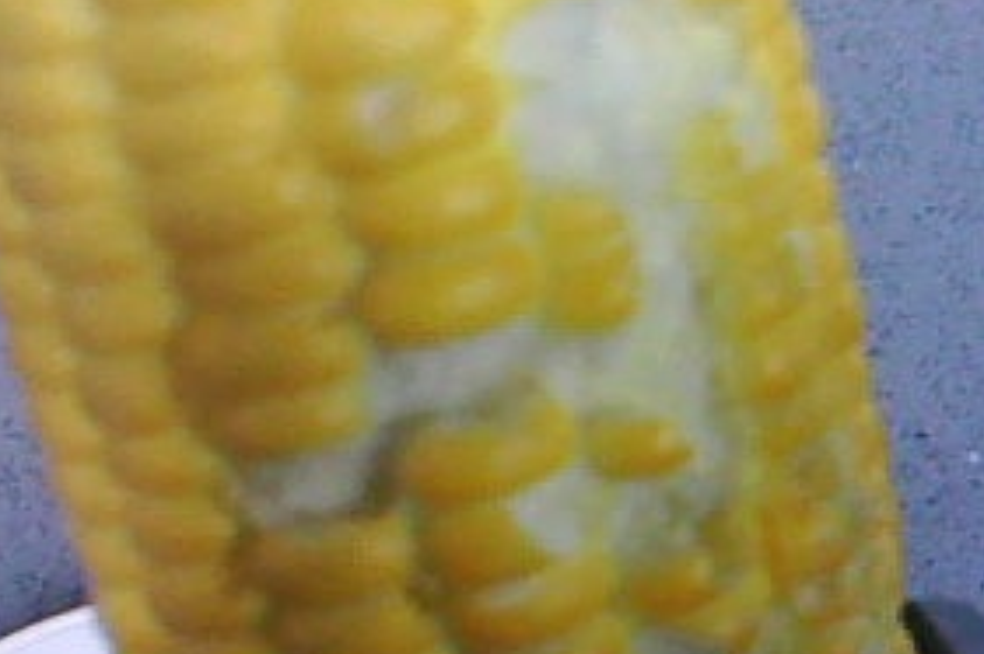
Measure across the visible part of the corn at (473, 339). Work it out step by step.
Real size ≈ 4.2 cm
Edge pixels: (45, 445), (844, 248)
Size in the image = sqrt((844 - 45)^2 + (445 - 248)^2) = 823 px
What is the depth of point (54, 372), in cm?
8.3
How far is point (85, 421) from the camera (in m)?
0.083
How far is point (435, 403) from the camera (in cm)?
8.0
